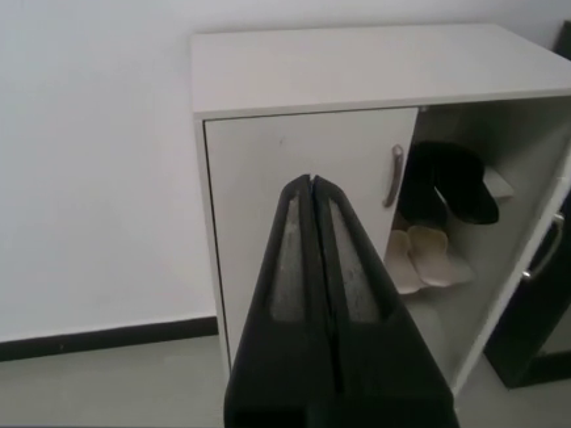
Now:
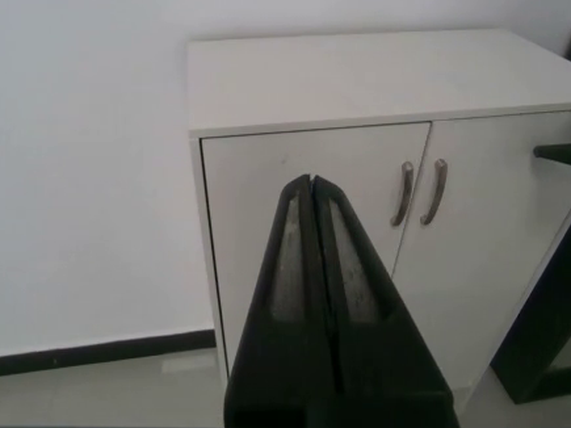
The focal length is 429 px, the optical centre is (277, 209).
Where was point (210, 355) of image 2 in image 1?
[212, 342]
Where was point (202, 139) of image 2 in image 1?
[206, 121]
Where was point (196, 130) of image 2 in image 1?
[200, 112]
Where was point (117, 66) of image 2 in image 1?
[124, 58]
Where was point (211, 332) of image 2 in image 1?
[214, 320]
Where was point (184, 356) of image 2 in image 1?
[186, 342]
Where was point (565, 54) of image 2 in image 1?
[552, 47]
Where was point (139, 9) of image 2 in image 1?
[146, 4]
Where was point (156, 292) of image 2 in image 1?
[160, 278]
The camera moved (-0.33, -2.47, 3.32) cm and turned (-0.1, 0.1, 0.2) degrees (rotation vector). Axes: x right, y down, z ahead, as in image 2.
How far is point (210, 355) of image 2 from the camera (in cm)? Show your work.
Same point in image 1: (212, 342)
Lens distortion: small
With the camera's turn undone = (212, 342) rotated by (0.1, -0.1, -0.2) degrees = (212, 341)
Parallax in y = 341 - 355 = -14 px
Pixels from centre = 341 - 209 = 132 px
Depth = (focal length · move down - pixels from centre · move ahead) / parallax = (429 · (-2.47) - 132 · 3.32) / (-14) = (-1059.63 - 438.24) / (-14) = -1497.87 / (-14) = 107.0 cm
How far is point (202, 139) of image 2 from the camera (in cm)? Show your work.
Same point in image 1: (206, 121)
Lens distortion: small
With the camera's turn undone = (206, 121) rotated by (0.1, -0.1, -0.2) degrees = (205, 120)
Parallax in y = 120 - 139 = -19 px
Pixels from centre = 120 - 209 = -89 px
Depth = (focal length · move down - pixels from centre · move ahead) / parallax = (429 · (-2.47) - (-89) · 3.32) / (-19) = (-1059.63 - (-295.48)) / (-19) = -764.15 / (-19) = 40.2 cm
